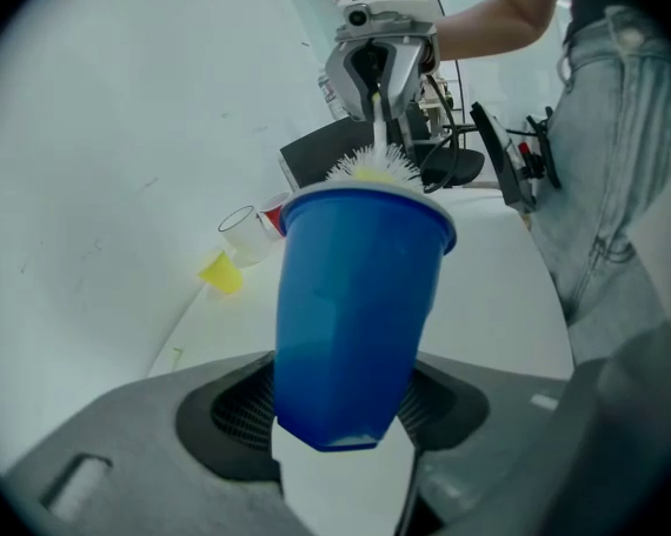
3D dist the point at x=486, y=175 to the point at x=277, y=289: 191.5 centimetres
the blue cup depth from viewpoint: 5.0 centimetres
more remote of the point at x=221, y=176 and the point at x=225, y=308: the point at x=221, y=176
